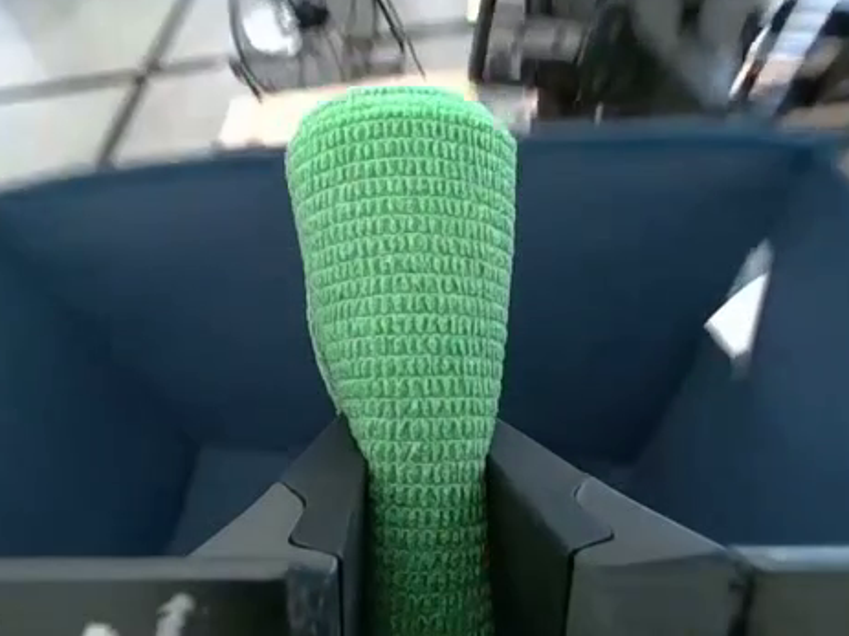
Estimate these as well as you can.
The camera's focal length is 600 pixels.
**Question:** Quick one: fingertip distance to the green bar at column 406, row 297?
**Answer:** Approximately 36 mm.

